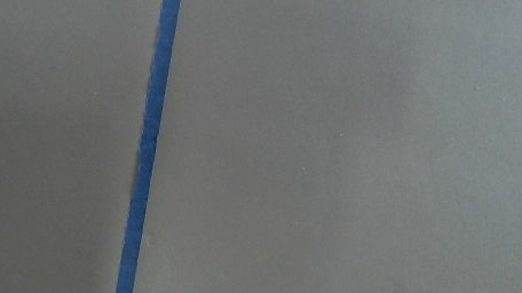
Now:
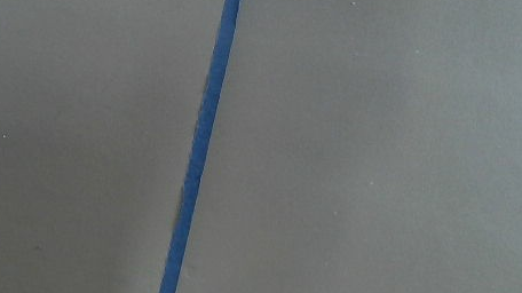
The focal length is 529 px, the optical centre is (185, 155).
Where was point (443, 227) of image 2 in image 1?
[420, 177]
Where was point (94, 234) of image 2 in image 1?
[46, 205]
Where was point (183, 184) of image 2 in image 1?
[139, 147]
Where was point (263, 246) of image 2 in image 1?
[228, 208]
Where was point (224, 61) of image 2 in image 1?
[175, 9]
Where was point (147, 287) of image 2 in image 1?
[106, 259]
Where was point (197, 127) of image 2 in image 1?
[150, 84]
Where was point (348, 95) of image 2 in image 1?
[312, 40]
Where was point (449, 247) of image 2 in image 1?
[427, 199]
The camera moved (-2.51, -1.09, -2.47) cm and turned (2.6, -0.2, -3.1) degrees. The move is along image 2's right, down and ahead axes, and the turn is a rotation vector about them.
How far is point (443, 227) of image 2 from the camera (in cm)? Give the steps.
Match in image 1: (420, 177)
Lens distortion: small
With the camera's turn undone = (420, 177) rotated by (-2.6, 0.2, 3.1) degrees = (421, 214)
Shift in x = 421 - 443 = -22 px
Pixels from centre = 421 - 185 = 236 px
Depth = (focal length * move right - pixels from centre * move ahead) / shift = (529 * (-2.51) - 236 * (-2.47)) / (-22) = (-1327.79 - (-582.92)) / (-22) = -744.87 / (-22) = 33.9 cm
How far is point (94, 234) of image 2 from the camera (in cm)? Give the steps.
Match in image 1: (46, 205)
Lens distortion: small
With the camera's turn undone = (46, 205) rotated by (-2.6, 0.2, 3.1) degrees = (44, 222)
Shift in x = 44 - 94 = -50 px
Pixels from centre = 44 - 185 = -141 px
Depth = (focal length * move right - pixels from centre * move ahead) / shift = (529 * (-2.51) - (-141) * (-2.47)) / (-50) = (-1327.79 - 348.27) / (-50) = -1676.06 / (-50) = 33.5 cm
